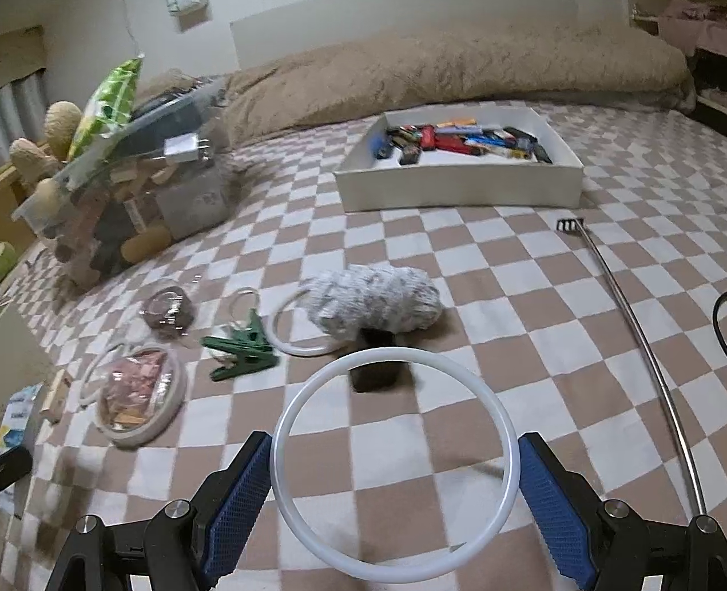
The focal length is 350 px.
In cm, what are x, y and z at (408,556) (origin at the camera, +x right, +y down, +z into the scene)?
(1.7, 11.1, 12.0)

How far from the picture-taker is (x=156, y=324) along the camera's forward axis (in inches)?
10.64

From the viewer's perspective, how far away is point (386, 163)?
0.50m

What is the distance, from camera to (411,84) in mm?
729

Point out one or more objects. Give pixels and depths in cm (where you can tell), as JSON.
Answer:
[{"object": "white ring", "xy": [394, 467]}, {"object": "metal back-scratcher", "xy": [646, 350], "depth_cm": 15.9}, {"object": "grey yarn ball", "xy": [371, 301], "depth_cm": 20.1}, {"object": "black block", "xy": [374, 376], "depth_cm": 19.4}, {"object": "round lidded dish", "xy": [139, 396], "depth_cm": 21.4}, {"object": "green clip", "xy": [239, 353], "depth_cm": 22.4}]

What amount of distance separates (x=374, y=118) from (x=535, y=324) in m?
0.72

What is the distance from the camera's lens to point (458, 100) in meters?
0.76

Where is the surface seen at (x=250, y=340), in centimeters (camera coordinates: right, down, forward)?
(-8.1, 3.0, 24.3)

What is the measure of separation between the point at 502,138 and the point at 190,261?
48.3 cm

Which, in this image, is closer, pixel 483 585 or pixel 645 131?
pixel 483 585

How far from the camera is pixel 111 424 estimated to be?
207 mm

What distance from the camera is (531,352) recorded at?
194mm

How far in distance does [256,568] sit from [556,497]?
0.14 meters

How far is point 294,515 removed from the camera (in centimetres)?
9.1

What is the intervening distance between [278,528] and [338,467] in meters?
0.04

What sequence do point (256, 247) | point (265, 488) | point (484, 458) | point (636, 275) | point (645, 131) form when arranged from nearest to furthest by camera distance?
point (265, 488), point (484, 458), point (636, 275), point (256, 247), point (645, 131)

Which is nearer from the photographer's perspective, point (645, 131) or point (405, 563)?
point (405, 563)

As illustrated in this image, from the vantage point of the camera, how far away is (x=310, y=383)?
12.3 centimetres
